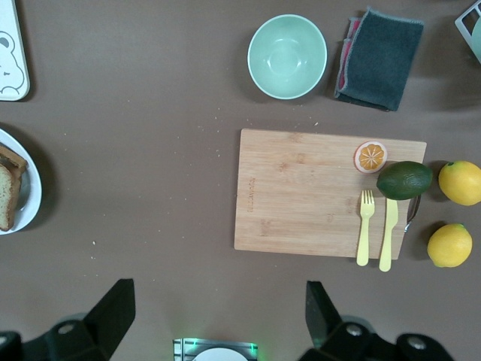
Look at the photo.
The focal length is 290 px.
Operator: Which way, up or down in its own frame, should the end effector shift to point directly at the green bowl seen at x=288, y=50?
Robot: up
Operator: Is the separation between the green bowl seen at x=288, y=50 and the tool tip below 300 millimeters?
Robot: nope
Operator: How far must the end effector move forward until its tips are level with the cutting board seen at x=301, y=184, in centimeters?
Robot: around 37.4 centimeters
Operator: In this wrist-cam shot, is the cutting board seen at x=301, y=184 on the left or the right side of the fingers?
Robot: right
